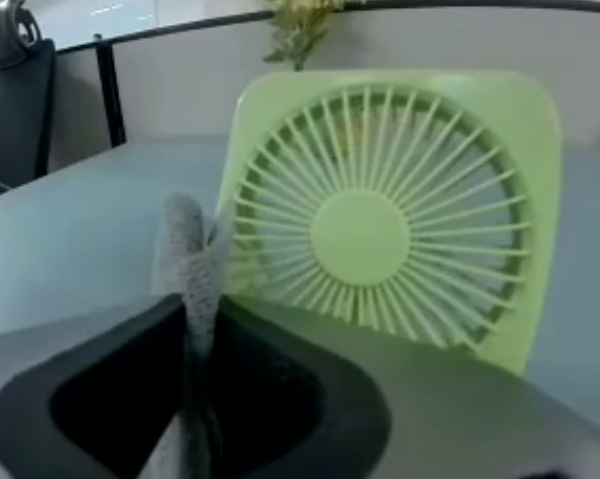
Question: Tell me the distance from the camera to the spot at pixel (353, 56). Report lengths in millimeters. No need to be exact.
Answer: 494 mm

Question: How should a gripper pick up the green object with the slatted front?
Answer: Grip its outer frame, not the slats.

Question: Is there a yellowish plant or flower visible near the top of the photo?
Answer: Yes, near the top edge.

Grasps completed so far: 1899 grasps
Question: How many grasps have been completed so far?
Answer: So far, 1899 grasps have been completed.

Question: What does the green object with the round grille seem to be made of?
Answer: It seems to be made of plastic.

